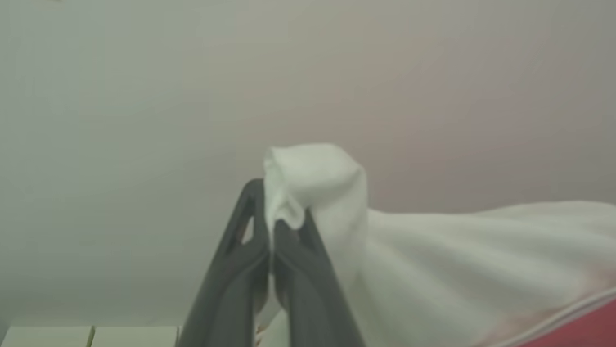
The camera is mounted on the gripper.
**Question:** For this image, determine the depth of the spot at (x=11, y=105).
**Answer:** 26.0 centimeters

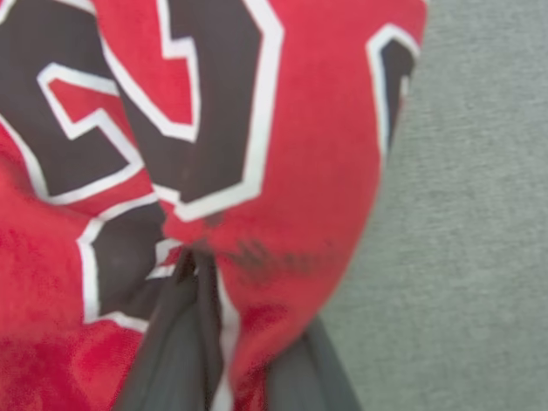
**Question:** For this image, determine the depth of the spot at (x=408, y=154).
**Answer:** 14.8 centimeters

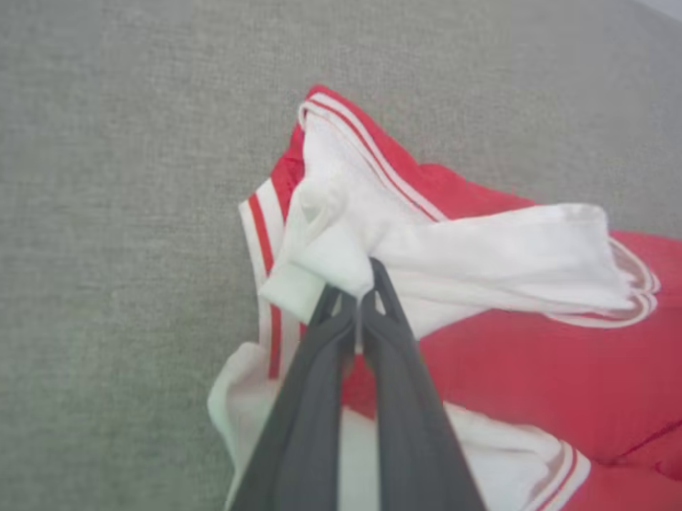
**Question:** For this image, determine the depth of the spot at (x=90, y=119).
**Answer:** 14.3 centimeters

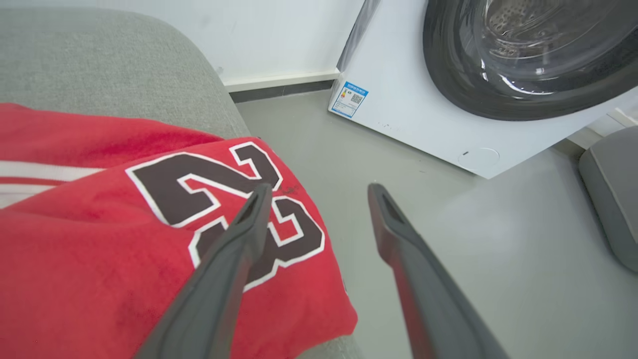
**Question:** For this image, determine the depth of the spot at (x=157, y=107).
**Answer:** 18.5 centimeters

